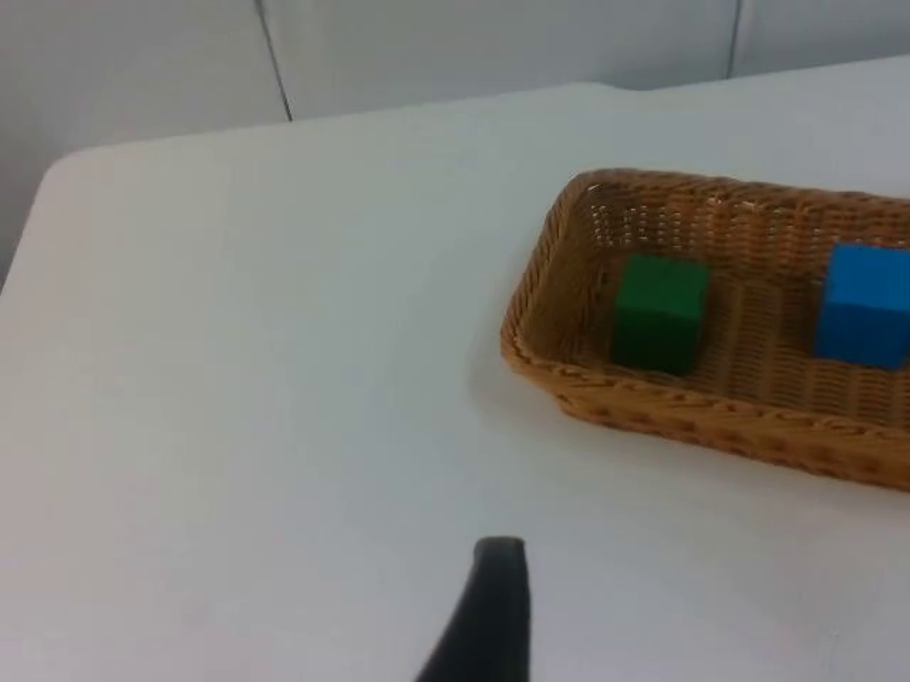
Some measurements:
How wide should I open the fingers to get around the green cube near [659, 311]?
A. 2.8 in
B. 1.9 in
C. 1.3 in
B

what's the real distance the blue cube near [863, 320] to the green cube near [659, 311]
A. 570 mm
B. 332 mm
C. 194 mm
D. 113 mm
D

